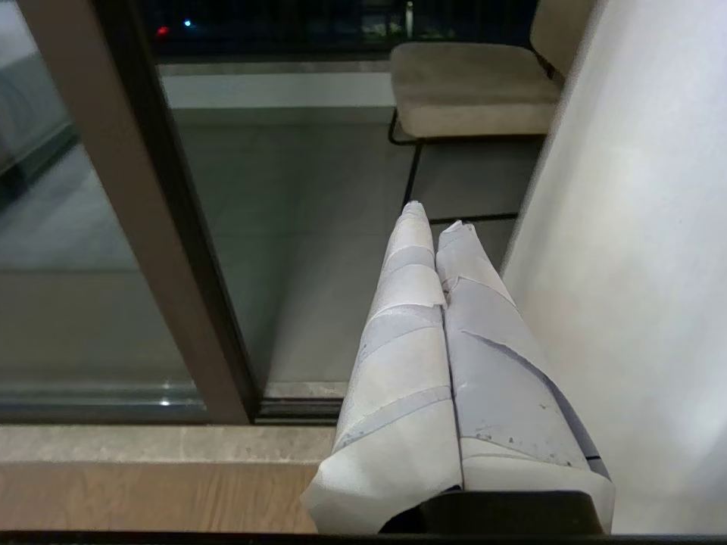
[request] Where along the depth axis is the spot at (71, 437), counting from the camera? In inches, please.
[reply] Close to 43.0in.
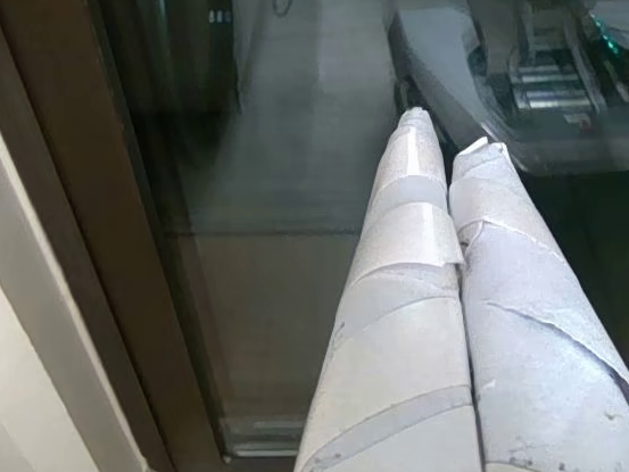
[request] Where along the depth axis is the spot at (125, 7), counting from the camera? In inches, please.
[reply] Close to 22.9in.
